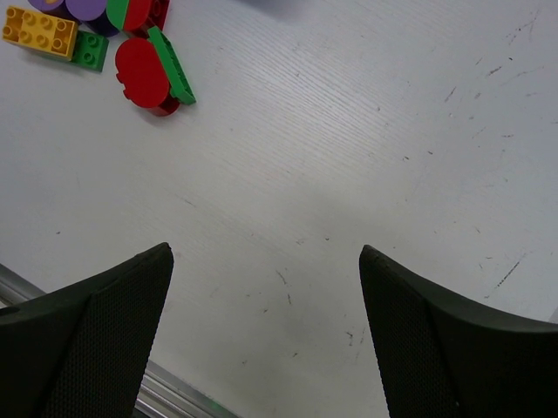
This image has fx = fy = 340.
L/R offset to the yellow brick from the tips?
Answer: Something like 217 millimetres left.
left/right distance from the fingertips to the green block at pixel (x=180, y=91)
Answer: Close to 80 millimetres left.
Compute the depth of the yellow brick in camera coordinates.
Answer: 303 millimetres, roughly.
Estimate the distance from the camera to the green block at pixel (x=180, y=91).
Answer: Roughly 295 millimetres from the viewpoint.
